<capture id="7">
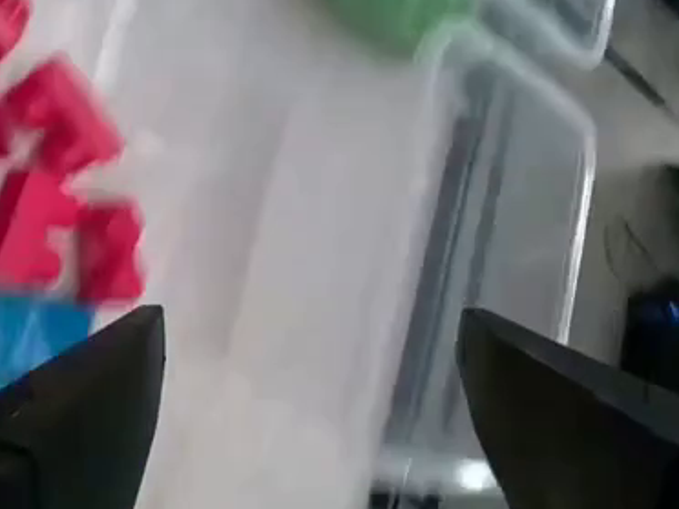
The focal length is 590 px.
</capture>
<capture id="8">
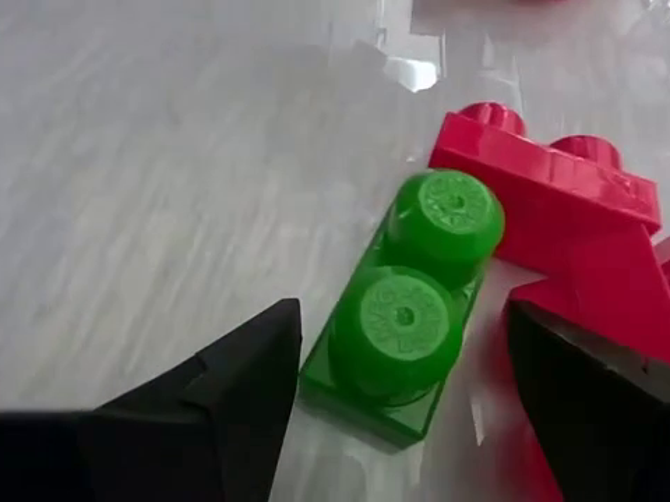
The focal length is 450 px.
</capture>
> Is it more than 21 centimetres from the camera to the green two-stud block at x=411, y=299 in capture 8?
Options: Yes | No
No
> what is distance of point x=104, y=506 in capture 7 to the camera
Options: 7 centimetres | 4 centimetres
7 centimetres
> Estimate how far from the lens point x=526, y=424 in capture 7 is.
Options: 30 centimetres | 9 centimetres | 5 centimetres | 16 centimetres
9 centimetres
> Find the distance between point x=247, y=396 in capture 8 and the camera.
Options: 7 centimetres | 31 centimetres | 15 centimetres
7 centimetres
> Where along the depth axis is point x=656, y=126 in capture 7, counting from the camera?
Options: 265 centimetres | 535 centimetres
265 centimetres
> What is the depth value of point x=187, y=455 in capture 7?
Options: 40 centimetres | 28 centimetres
40 centimetres
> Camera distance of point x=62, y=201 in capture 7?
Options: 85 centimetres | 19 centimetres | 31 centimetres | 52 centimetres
31 centimetres
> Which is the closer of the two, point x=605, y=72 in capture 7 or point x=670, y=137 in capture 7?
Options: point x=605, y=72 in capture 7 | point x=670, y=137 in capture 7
point x=605, y=72 in capture 7
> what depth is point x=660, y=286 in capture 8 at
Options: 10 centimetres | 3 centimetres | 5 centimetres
10 centimetres
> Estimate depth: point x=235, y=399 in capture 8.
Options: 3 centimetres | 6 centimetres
6 centimetres
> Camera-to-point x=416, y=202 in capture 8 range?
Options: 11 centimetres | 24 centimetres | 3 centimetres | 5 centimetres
11 centimetres
